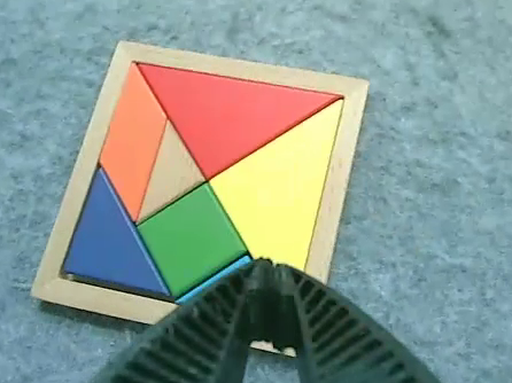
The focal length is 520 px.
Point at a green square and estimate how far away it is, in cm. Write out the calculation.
Location: (193, 240)
Endpoints: (155, 261), (227, 218)
Apparent size = sqrt((227 - 155)^2 + (261 - 218)^2) = 84 px
Physical size ≈ 3.4 cm
Depth = focal length * physical size / apparent size = 520 * 3.4 / 84 = 21.0 cm
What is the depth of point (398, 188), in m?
0.222
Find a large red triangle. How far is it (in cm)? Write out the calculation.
Location: (223, 118)
Endpoints: (225, 168), (240, 79)
Apparent size = sqrt((240 - 225)^2 + (168 - 79)^2) = 90 px
Physical size ≈ 4.2 cm
Depth = focal length * physical size / apparent size = 520 * 4.2 / 90 = 24.3 cm
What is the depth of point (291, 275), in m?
0.117
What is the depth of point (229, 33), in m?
0.250
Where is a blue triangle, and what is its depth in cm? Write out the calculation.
Location: (106, 251)
Endpoints: (64, 267), (136, 230)
Apparent size = sqrt((136 - 64)^2 + (267 - 230)^2) = 81 px
Physical size ≈ 3.3 cm
Depth = focal length * physical size / apparent size = 520 * 3.3 / 81 = 21.2 cm
